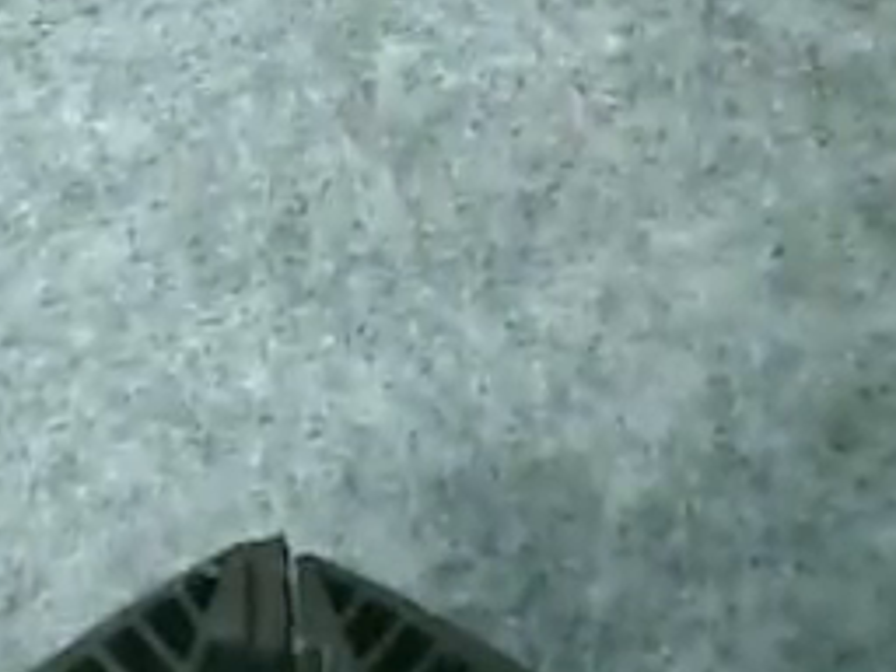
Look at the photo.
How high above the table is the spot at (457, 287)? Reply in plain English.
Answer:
Its height is 0.0 cm.
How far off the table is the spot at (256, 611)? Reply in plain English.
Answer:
It's 4.1 cm up.
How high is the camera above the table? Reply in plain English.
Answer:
The camera is at 15.9 cm.
